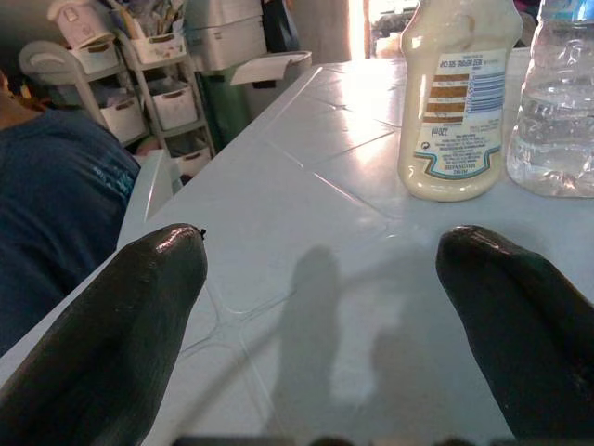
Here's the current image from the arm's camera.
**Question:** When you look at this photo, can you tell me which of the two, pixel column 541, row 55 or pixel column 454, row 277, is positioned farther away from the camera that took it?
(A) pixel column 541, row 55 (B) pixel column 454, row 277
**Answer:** A

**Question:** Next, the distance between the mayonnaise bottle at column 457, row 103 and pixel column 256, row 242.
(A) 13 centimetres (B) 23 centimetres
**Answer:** A

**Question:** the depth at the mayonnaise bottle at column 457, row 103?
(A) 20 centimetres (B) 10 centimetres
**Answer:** A

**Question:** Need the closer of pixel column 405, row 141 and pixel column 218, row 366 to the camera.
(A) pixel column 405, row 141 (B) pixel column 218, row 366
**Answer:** B

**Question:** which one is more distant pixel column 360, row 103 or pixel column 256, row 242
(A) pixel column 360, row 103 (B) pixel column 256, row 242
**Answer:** A

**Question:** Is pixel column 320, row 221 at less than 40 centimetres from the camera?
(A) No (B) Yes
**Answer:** B

